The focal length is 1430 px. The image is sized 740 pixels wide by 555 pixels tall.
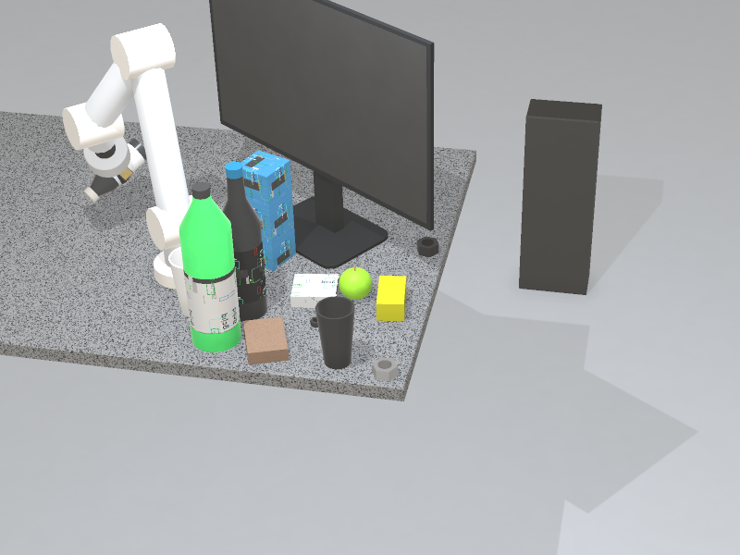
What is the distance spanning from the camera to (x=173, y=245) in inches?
103.40

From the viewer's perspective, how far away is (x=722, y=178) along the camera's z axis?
15.455ft

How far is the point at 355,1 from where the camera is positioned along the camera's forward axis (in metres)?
5.964

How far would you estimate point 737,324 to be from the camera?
4.046 m

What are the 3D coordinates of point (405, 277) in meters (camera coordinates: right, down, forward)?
(0.065, 0.001, 2.615)

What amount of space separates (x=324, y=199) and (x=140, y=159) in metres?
0.389

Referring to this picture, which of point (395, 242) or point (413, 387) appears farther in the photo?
point (413, 387)

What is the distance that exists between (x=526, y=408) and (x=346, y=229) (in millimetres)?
1147

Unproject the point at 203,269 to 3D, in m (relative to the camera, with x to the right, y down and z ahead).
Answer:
(-0.281, -0.013, 2.408)

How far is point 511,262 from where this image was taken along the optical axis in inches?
170.56

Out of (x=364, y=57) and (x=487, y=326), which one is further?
(x=487, y=326)

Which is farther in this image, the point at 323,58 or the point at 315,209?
the point at 315,209

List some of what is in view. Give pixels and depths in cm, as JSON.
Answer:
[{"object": "cup", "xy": [336, 330], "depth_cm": 240.2}, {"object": "box", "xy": [313, 289], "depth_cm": 261.3}]

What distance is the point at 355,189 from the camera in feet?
8.765

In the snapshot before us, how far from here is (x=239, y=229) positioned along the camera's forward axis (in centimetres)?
247.3

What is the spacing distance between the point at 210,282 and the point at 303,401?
1.425 metres

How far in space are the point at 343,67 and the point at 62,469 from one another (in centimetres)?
154.8

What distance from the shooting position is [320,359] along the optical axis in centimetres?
248.3
